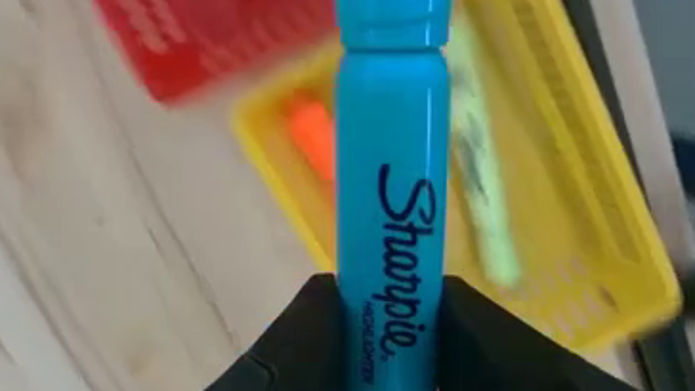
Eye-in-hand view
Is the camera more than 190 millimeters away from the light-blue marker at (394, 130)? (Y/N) N
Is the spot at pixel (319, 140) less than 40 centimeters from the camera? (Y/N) Y
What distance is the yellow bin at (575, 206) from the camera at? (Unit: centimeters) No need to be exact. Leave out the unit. 27
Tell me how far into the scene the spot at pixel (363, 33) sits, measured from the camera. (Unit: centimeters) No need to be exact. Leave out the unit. 8
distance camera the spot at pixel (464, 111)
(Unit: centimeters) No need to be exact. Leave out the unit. 25
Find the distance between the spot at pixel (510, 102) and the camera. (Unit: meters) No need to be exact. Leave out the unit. 0.26
